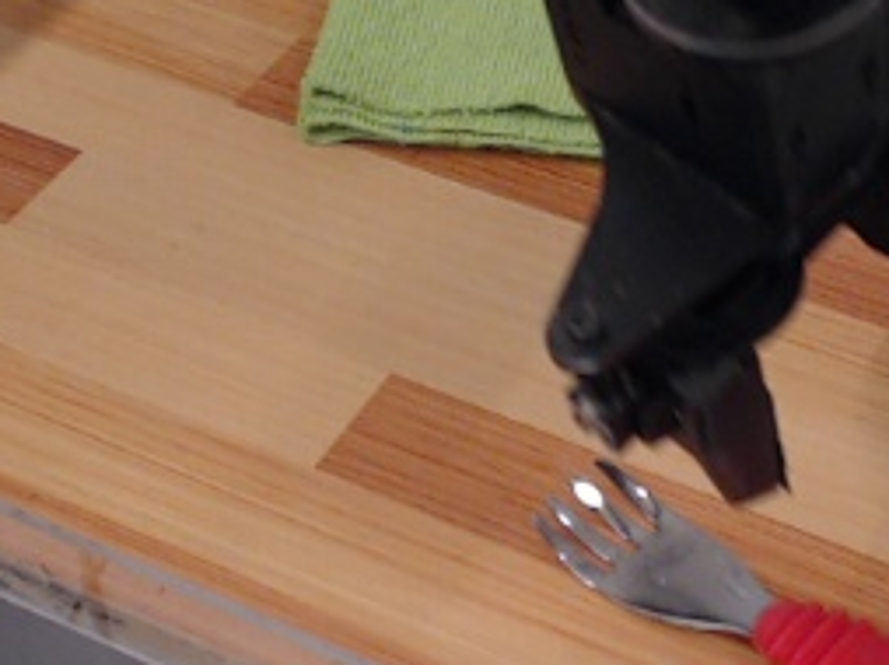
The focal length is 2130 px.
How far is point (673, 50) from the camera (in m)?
0.303
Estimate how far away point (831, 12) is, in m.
0.280
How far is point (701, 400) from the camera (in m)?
0.324
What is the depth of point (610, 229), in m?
0.322
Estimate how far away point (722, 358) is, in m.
0.324
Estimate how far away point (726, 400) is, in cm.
32.8
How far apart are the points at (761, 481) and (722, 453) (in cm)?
2.2
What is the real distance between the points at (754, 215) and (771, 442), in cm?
4.9
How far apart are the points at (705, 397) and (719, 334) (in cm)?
1.2
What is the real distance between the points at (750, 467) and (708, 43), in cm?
9.2
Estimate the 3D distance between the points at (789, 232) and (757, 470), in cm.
4.2
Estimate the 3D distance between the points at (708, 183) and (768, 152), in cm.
2.0
